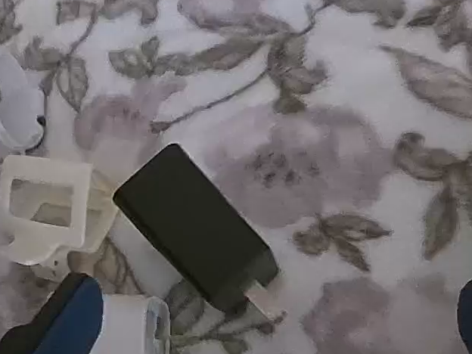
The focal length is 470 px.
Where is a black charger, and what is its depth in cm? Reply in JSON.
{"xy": [173, 204], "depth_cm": 14.8}
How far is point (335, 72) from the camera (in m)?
0.208
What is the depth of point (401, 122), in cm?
19.1
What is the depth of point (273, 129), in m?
0.200
